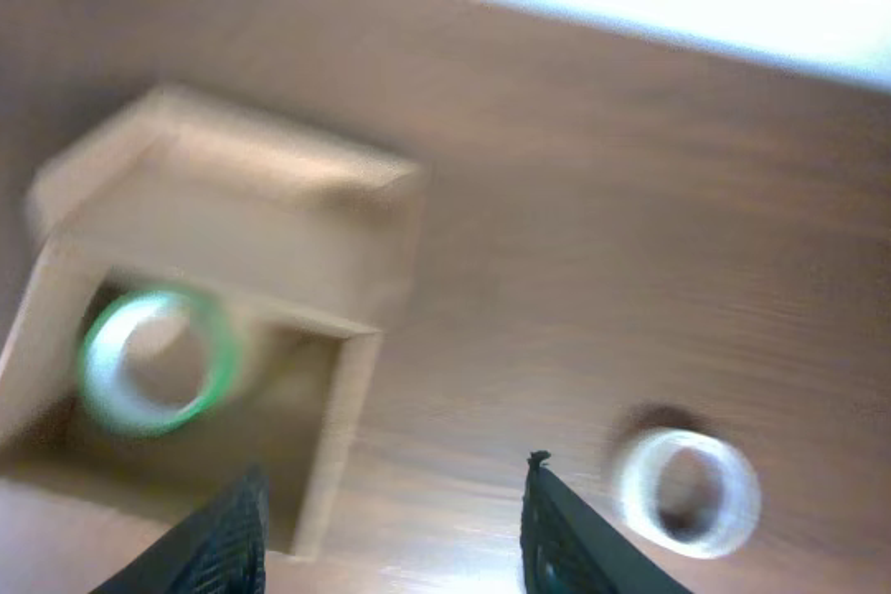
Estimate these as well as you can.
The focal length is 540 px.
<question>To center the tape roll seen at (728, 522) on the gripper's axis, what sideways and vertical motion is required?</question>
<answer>Right 10.3 in, down 10.6 in.</answer>
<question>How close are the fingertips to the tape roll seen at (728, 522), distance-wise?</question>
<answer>Approximately 17.5 in.</answer>
